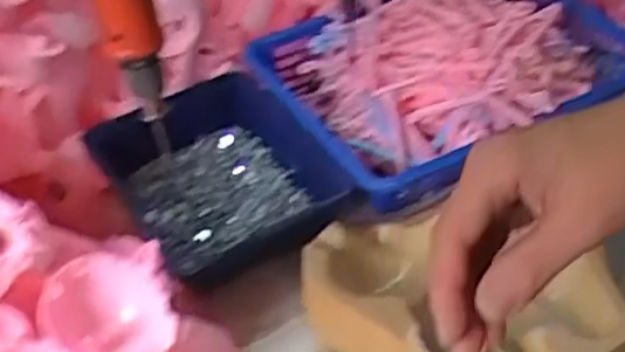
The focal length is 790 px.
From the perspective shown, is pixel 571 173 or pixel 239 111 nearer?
pixel 571 173

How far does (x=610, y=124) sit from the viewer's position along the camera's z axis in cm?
33.1

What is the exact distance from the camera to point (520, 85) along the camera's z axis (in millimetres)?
586

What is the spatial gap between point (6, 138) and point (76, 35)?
9.0 centimetres

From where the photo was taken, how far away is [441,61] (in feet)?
1.98

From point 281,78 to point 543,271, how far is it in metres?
0.37

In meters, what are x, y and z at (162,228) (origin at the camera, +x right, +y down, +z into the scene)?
(-0.109, 0.038, 0.579)

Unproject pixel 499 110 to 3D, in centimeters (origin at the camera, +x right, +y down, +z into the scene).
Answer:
(13.7, -4.8, 58.0)

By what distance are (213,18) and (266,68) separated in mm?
126

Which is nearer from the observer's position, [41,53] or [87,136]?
[41,53]

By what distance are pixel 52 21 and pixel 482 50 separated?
1.052 feet

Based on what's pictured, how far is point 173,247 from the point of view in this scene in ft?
1.88

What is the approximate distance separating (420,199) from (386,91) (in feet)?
0.28

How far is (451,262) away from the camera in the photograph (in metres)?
0.33

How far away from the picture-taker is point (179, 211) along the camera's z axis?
596 mm

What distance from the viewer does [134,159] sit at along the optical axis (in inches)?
23.88

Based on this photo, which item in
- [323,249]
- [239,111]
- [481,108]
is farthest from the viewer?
[239,111]

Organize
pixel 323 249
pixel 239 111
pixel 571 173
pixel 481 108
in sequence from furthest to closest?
pixel 239 111
pixel 481 108
pixel 323 249
pixel 571 173

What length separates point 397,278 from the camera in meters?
0.51

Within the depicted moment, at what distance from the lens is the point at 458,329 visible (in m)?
0.34

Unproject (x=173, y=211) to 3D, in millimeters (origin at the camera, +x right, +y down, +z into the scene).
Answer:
(-103, 26, 595)

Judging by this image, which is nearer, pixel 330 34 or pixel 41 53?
pixel 41 53

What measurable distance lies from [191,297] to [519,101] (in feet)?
0.90
